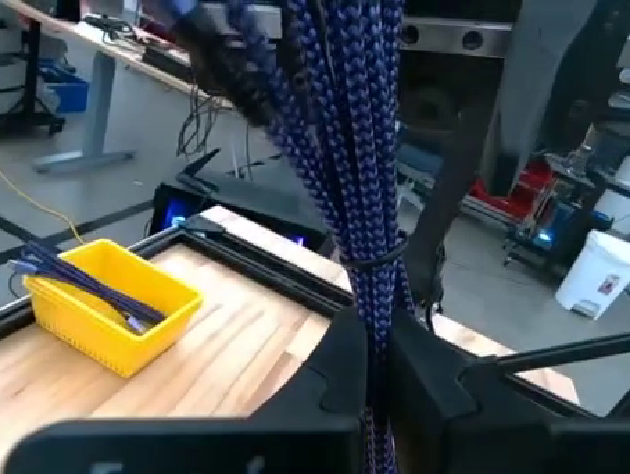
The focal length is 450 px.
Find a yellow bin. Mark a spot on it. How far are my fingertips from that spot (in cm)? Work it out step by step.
Where the fingertips would meet: pixel (376, 333), depth: about 11.0 cm
Yellow bin: pixel (74, 314), depth: about 45.4 cm
Forward = object depth - fingertip depth = 45.4 - 11.0 = 34.4 cm
Right of the fingertips: about -27.5 cm
Down from the fingertips: about 4.2 cm
Straight-line distance = sqrt(forward^2 + right^2 + down^2) = sqrt(34.4^2 + (-27.5)^2 + 4.2^2) = 44.2 cm
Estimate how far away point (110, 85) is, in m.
2.634
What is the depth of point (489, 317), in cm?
290.7
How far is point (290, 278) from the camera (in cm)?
74.8
